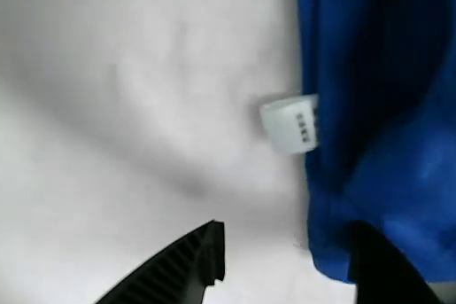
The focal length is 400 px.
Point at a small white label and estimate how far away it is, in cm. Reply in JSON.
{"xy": [291, 123], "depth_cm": 12.4}
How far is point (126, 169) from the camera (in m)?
0.150
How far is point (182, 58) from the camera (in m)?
0.118
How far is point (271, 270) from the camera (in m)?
0.179
